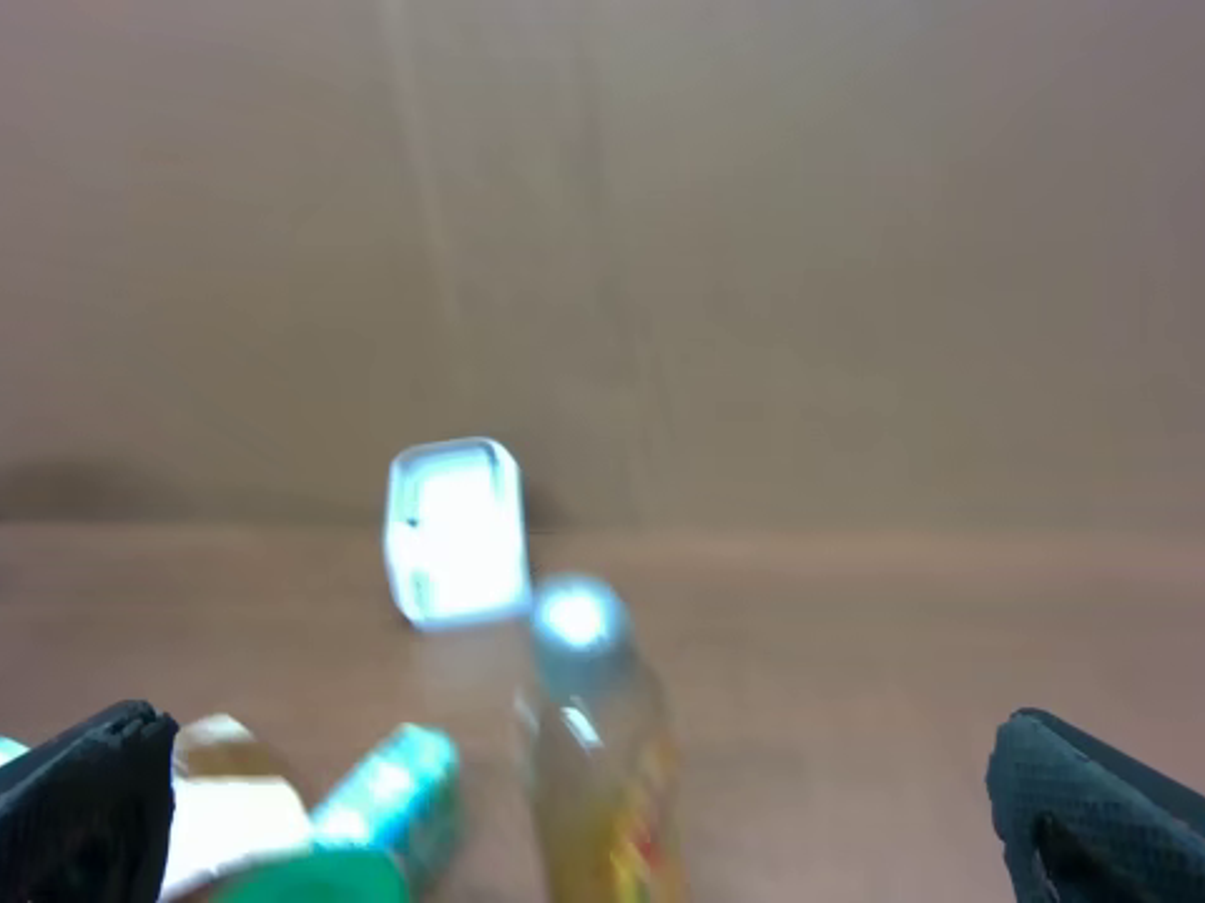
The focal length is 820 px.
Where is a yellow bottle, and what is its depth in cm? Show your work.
Position in the image: (601, 753)
Edges: (529, 747), (669, 734)
Span in pixels = √((669 − 529)² + (747 − 734)²) = 141 px
Real span ≈ 4.5 cm
Depth = focal length × real span / span in pixels = 820 × 4.5 / 141 = 26.2 cm
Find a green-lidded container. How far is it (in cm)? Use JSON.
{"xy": [355, 866], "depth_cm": 26.3}
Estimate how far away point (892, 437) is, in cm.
60.0
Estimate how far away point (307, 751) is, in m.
0.455
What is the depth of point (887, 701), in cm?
44.3
